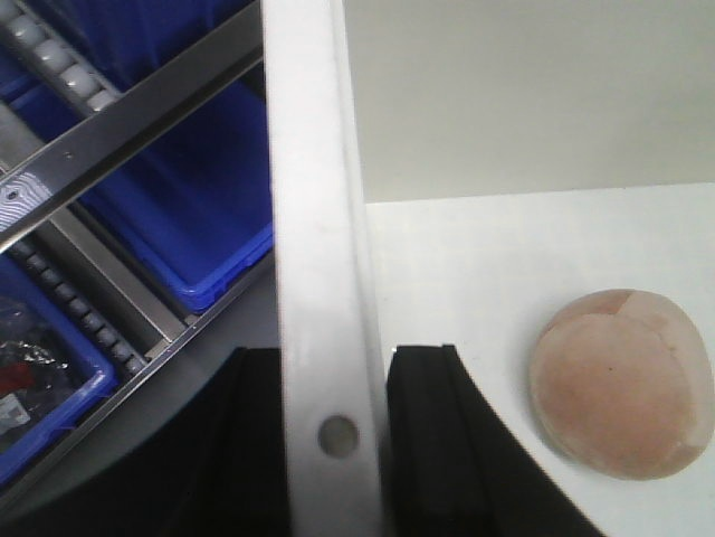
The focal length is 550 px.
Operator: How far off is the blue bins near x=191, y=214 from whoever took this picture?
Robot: around 931mm
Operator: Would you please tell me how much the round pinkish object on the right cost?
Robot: Sorry, I can't tell from the photo.
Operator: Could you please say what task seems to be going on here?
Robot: It may be a picking or sorting task, but the photo doesn't show clearly enough which one.
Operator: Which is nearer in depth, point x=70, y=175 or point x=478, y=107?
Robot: point x=478, y=107
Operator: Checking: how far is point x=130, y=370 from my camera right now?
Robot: around 915mm
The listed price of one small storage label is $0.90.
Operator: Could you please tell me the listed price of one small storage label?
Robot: The listed price of one small storage label is $0.90.
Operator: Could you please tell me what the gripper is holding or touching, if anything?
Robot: The gripper doesn't appear to be holding anything, though its tip is too close to the camera to be certain about what it touches.
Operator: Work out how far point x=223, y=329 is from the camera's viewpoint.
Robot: around 1079mm
